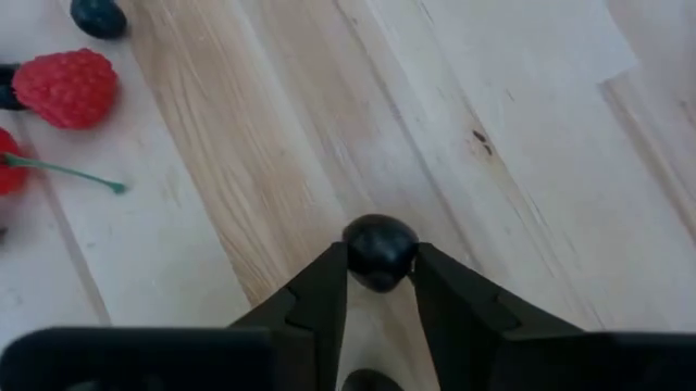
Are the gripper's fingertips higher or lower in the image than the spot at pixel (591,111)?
lower
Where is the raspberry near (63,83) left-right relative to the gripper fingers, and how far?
9.9 cm to the left
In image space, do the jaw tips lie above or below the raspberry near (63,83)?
below
